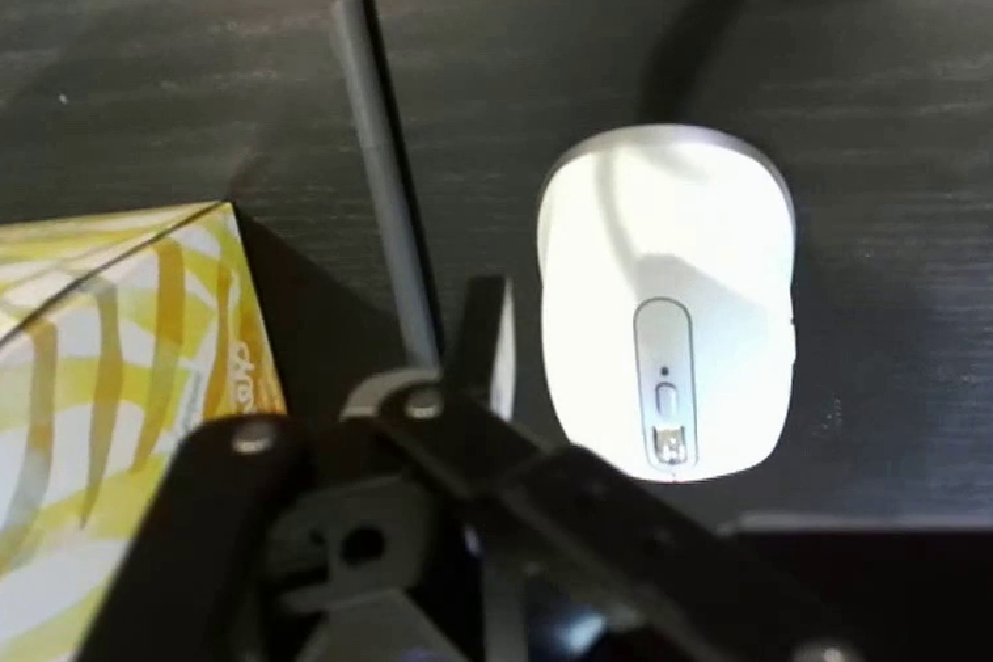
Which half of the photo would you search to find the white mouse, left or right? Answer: right
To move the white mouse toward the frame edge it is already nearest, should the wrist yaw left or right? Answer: left
